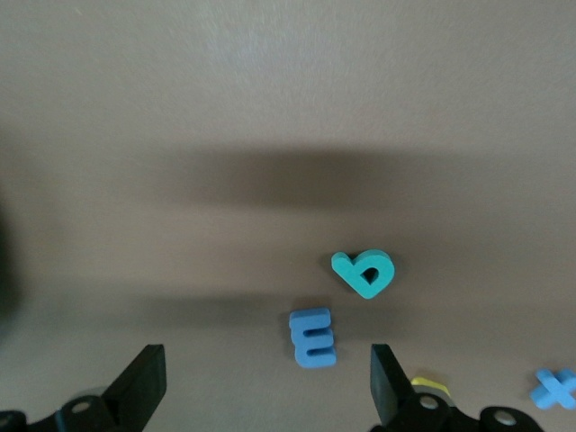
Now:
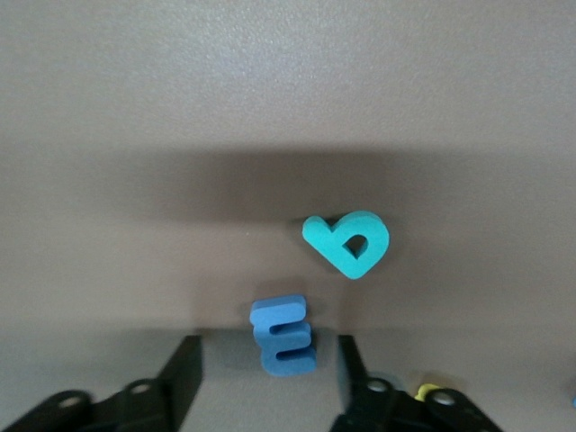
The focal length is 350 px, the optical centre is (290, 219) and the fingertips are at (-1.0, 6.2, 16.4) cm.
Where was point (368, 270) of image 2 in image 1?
[378, 293]
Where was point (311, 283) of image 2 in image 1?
[335, 300]
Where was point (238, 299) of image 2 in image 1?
[279, 309]
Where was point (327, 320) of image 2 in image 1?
[346, 326]
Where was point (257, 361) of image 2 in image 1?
[292, 355]
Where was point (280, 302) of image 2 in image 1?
[311, 313]
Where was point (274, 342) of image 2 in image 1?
[306, 343]
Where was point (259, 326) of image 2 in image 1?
[295, 330]
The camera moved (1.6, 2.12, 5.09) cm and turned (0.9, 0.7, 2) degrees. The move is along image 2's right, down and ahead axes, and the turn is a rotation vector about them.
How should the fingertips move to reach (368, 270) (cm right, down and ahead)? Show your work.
Match in image 1: (378, 293)
Lens distortion: small
Corrected for the turn = (378, 293) rotated by (-0.9, -0.7, -2) degrees = (376, 295)
Disparity in y = 295 - 270 = 25 px
Pixels from centre = 295 - 219 = 76 px
Depth = (focal length · move down - pixels from centre · move ahead) / disparity = (350 · 2.12 - 76 · 5.09) / 25 = (742 - 386.84) / 25 = 355.16 / 25 = 14.2 cm
Right of the camera = (x - centre x) · depth / focal length = (368 - 290) · 14.2 / 350 = 3.2 cm
Down from the camera = (y - centre y) · depth / focal length = (270 - 219) · 14.2 / 350 = 2.1 cm
From the fingertips = (right, down, depth) - fingertips = (3.2, 2.1, 14.2) - (-1.0, 6.2, 16.4) = (4.2, -4.1, -2.2) cm
Would the fingertips close on that exact spot? no
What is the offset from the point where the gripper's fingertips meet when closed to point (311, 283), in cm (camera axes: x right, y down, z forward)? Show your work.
Match in image 1: (335, 300)
Lens distortion: small
Corrected for the turn = (335, 300) rotated by (-0.9, -0.7, -2) degrees = (334, 304)
Disparity in x = 334 - 311 = 23 px
Pixels from centre = 334 - 290 = 44 px
Depth = (focal length · move right - pixels from centre · move ahead) / disparity = (350 · 1.6 - 44 · 5.09) / 23 = (560 - 223.96) / 23 = 336.04 / 23 = 14.6 cm
Right of the camera = (x - centre x) · depth / focal length = (311 - 290) · 14.6 / 350 = 0.9 cm
Down from the camera = (y - centre y) · depth / focal length = (283 - 219) · 14.6 / 350 = 2.7 cm
From the fingertips = (right, down, depth) - fingertips = (0.9, 2.7, 14.6) - (-1.0, 6.2, 16.4) = (1.9, -3.5, -1.8) cm
Would the fingertips close on that exact spot? no
